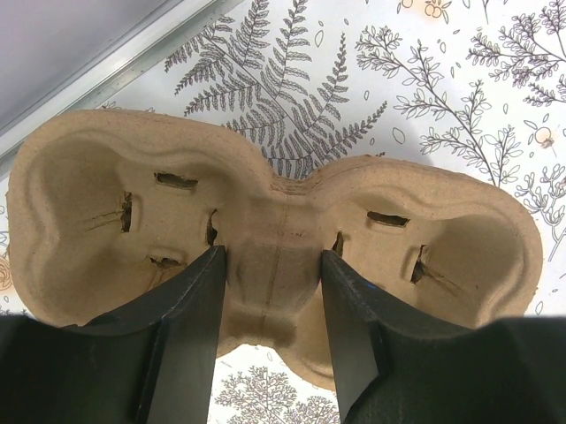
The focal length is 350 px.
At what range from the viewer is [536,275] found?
5.43 inches

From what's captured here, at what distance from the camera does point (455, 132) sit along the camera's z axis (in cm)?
19.7

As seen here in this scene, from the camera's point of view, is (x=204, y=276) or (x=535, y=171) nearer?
(x=204, y=276)

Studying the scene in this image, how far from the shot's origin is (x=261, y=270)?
0.14m

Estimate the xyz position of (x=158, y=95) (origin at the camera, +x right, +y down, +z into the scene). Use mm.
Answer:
(-67, -68, 196)

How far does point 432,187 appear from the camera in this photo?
12.8 cm

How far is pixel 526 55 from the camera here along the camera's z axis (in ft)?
0.61

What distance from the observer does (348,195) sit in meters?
0.13

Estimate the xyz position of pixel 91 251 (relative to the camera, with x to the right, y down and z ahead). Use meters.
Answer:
(-0.085, 0.017, 0.159)

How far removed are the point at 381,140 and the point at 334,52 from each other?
0.06m

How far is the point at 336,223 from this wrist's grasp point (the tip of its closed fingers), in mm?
37

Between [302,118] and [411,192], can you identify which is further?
[302,118]

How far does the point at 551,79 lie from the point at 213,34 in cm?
18.6

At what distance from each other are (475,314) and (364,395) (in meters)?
0.10

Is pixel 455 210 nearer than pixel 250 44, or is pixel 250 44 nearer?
pixel 455 210

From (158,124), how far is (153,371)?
3.47 inches

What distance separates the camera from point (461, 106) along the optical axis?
7.61 inches

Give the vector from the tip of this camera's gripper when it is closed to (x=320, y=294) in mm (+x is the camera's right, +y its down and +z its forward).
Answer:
(22, 19, 11)

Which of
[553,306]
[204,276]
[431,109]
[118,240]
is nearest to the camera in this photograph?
[204,276]

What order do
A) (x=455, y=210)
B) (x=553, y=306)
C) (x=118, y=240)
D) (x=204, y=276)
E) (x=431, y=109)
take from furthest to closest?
(x=553, y=306) → (x=431, y=109) → (x=118, y=240) → (x=455, y=210) → (x=204, y=276)

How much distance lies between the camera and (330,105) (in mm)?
195

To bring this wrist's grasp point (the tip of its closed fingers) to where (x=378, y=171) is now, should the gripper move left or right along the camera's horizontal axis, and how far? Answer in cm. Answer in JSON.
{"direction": "right", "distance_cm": 3.9}

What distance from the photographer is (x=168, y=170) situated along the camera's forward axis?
0.14m

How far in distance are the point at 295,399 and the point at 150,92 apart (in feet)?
0.76

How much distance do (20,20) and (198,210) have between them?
0.539 ft

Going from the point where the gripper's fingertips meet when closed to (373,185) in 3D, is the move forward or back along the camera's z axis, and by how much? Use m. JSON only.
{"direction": "back", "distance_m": 0.022}

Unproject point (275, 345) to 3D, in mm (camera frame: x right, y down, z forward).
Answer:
(0, 57, 150)
